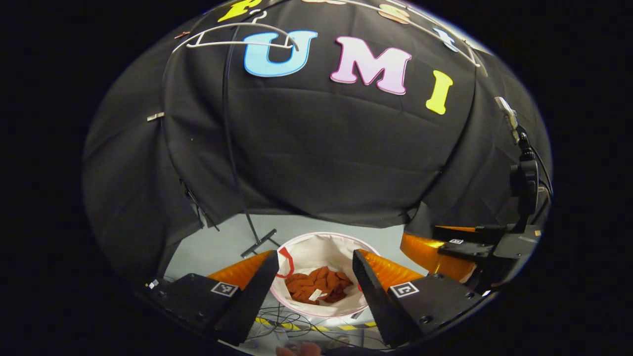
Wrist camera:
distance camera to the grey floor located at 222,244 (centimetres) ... 94.0
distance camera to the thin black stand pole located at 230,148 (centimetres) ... 53.0
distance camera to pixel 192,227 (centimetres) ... 93.6
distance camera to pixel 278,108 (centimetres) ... 59.4
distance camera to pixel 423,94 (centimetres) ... 52.1
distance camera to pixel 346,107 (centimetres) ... 59.3
